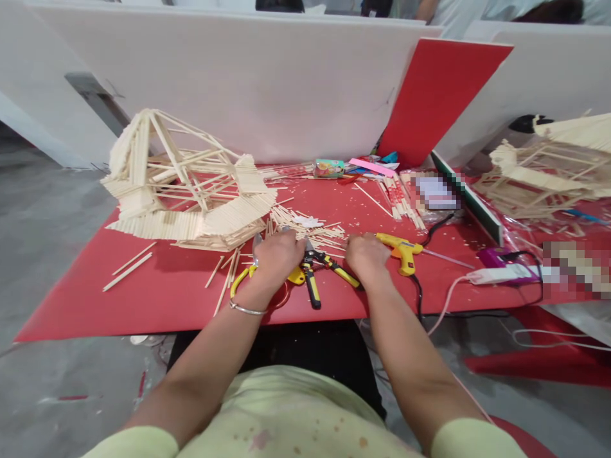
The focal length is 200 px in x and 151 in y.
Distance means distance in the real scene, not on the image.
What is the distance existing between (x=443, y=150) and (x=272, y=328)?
88.0 cm

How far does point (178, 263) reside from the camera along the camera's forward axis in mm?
406

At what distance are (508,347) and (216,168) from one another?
61.15 inches

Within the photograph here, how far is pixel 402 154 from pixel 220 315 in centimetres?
72.8

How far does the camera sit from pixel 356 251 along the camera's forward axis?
37.5 centimetres

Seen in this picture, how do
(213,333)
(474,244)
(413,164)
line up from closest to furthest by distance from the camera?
(213,333) → (474,244) → (413,164)

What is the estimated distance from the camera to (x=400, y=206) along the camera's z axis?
566mm

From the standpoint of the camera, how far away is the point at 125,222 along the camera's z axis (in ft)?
0.905

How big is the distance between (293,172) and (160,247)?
45.9 centimetres

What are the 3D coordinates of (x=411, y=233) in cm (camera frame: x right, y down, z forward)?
(26.3, 1.6, 51.7)

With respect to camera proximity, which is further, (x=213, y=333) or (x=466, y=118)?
(x=466, y=118)

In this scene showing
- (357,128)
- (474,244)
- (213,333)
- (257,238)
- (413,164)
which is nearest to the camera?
(213,333)

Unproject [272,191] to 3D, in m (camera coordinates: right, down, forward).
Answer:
(-0.060, -0.088, 0.352)

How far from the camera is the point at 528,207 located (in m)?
0.540

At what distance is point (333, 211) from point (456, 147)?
1.715 ft

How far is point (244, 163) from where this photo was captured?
41.0 cm

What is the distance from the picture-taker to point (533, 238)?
1.737ft

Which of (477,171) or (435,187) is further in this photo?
(477,171)

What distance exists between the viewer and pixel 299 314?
1.216ft

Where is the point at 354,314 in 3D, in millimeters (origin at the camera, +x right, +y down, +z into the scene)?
(88, 207, 373)

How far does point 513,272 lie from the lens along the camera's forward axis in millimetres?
419

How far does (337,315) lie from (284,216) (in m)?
0.309

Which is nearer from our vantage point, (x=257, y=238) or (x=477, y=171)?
(x=257, y=238)
